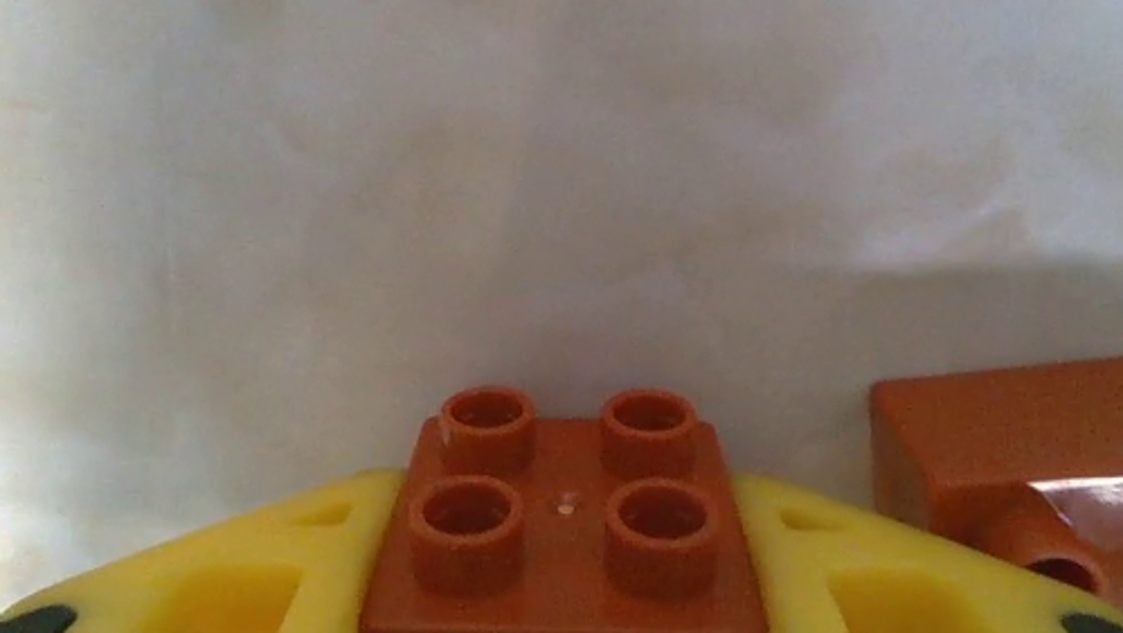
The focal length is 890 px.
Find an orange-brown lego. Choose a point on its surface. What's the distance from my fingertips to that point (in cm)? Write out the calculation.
Where the fingertips would meet: pixel (564, 520), depth ≈ 9.4 cm
Orange-brown lego: pixel (563, 584), depth ≈ 7.3 cm
Ahead = object depth − fingertip depth = 7.3 − 9.4 = -2.1 cm
Right of the fingertips ≈ 0.0 cm
Down from the fingertips ≈ -0.2 cm
Total distance = √(ahead² + right² + down²) = √((-2.1)² + 0.0² + (-0.2)²) = 2.1 cm
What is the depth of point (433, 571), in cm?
7.2
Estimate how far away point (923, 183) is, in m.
0.087
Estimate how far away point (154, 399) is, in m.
0.099
